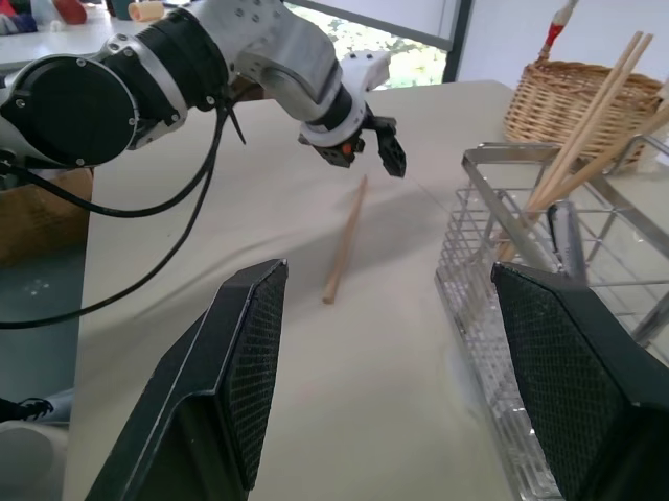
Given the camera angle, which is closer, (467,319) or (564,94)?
(467,319)

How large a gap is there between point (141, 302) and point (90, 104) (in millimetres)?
180

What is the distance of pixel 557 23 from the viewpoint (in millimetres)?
596

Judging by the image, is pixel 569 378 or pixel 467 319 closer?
pixel 569 378

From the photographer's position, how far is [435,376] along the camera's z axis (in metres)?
0.310

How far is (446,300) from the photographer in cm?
36.3

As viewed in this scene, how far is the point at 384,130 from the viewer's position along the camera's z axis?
0.410 meters

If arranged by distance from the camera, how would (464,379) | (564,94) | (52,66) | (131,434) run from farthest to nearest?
(564,94) > (464,379) > (52,66) > (131,434)

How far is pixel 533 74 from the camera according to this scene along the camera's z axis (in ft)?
1.939

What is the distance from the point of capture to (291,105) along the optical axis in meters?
0.338

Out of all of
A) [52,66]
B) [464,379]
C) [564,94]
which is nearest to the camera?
[52,66]

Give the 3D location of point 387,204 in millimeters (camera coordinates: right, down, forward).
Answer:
(68, -56, 494)

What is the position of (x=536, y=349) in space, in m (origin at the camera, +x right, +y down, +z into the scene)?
(0.039, 0.019, 0.078)

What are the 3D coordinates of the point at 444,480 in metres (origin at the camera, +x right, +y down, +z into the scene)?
(0.070, 0.141, 0.251)

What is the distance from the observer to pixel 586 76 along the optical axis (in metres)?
0.629

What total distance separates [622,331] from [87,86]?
26.9cm

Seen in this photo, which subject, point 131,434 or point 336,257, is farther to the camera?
point 336,257

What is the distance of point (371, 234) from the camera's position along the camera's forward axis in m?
0.446

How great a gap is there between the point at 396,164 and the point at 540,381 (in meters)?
0.377

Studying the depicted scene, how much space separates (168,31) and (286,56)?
0.082 metres

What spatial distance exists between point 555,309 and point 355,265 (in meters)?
0.336

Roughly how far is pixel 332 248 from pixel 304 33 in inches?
7.88

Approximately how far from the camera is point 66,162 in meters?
0.238
